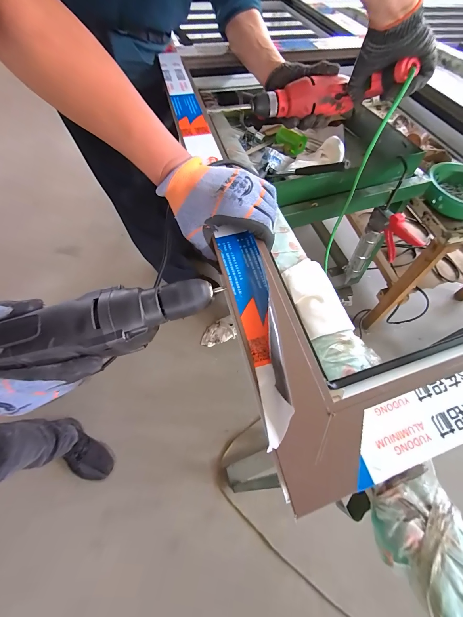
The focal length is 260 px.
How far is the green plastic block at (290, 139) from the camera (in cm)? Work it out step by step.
Opposite edges: (275, 137), (305, 147)
Physical size ≈ 9.9 cm
Size in the image = √((305 − 275)² + (147 − 137)²) = 32 px
Distance = focal length × physical size ÷ size in the image = 260 × 9.9 ÷ 32 = 80.4 cm
